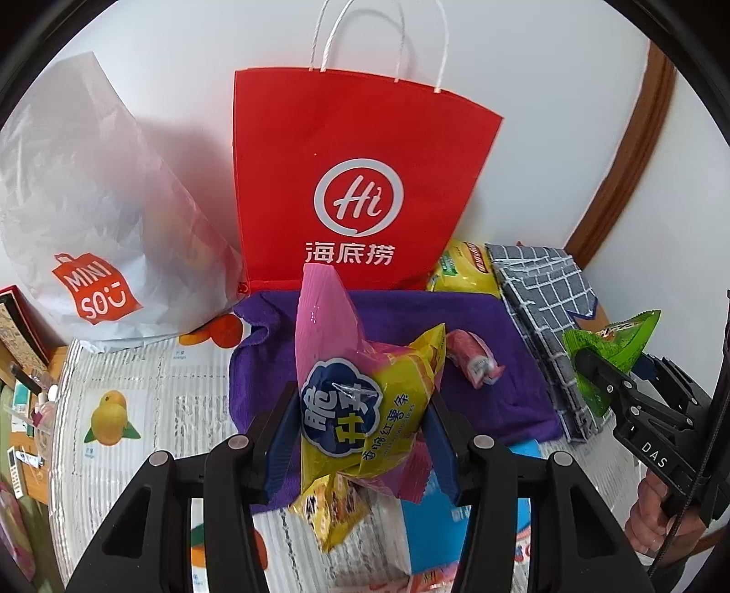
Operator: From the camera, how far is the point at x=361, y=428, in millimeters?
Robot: 92 mm.
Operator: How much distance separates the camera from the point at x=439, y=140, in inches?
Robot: The camera is 7.9 in from the point at x=439, y=140.
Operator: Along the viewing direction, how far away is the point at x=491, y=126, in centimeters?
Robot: It's about 18.8 cm away.
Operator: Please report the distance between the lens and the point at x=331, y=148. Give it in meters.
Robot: Somewhere near 0.199 m.
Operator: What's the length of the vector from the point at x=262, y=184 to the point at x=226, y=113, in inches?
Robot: roughly 4.9 in
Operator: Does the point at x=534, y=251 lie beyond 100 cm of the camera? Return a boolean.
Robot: False
